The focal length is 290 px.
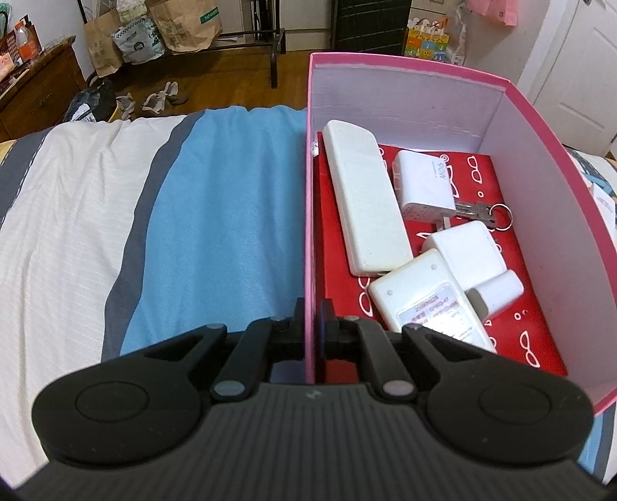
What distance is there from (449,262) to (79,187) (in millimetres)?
413

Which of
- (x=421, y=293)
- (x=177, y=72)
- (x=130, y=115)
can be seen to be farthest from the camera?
(x=177, y=72)

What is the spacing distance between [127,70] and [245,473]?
1.869 m

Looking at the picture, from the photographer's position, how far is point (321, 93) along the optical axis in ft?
0.821

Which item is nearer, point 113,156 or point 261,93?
point 113,156

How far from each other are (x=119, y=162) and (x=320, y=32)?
142.3 cm

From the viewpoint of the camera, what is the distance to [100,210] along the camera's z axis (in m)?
0.260

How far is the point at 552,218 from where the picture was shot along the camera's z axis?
0.185 m

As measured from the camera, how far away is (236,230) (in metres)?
0.252

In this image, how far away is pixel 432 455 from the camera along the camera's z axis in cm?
3.9

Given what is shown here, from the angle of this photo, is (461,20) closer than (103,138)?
No

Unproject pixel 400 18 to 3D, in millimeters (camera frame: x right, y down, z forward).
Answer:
(435, -1059, 1023)

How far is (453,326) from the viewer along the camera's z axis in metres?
0.167

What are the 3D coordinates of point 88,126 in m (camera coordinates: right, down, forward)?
(-0.369, -0.189, 0.349)

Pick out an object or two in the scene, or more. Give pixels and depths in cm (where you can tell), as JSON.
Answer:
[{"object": "pink box", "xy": [409, 77], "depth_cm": 23.2}, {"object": "bed", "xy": [216, 193], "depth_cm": 27.4}, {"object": "white plug adapter", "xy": [424, 185], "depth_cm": 23.1}, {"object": "long white remote", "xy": [364, 197], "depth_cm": 21.3}, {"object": "ring", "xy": [486, 214]}]

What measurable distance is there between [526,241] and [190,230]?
32.4cm

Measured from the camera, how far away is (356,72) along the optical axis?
9.11 inches

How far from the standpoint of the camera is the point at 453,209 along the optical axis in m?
0.226
